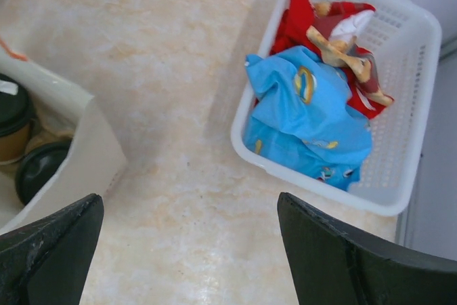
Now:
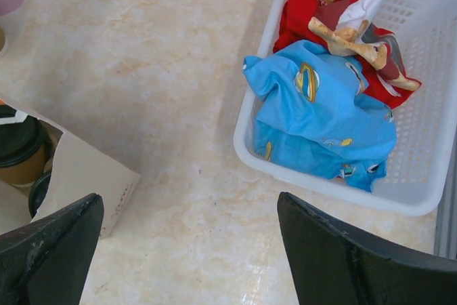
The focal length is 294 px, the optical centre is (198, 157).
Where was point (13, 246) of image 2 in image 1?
on the gripper
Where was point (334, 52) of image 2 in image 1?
[326, 61]
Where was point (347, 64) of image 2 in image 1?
[337, 73]
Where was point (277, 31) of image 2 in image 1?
[275, 36]
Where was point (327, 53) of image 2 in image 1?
[320, 61]
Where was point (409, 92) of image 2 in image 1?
[383, 107]
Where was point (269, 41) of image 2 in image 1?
[269, 44]
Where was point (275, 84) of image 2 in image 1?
[275, 83]
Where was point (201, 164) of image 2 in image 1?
[190, 156]
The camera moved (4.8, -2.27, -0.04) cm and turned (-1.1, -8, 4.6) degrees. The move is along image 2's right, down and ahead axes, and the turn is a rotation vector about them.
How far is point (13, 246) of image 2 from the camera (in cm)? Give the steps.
In image 1: it moves with the camera, so can't triangulate
Estimated depth ~ 7.9 cm
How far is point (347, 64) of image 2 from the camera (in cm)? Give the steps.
In image 1: (337, 73)
Lens distortion: small
Corrected for the turn = (337, 73) rotated by (1.1, 8, -4.6) degrees = (384, 46)
Disparity in x = 384 - 347 = 37 px
Pixels from centre = 384 - 198 = 186 px
Depth = (focal length * move right - pixels from centre * move ahead) / disparity = (294 * 4.8 - 186 * (-0.04)) / 37 = (1411.2 - (-7.44)) / 37 = 1418.64 / 37 = 38.3 cm
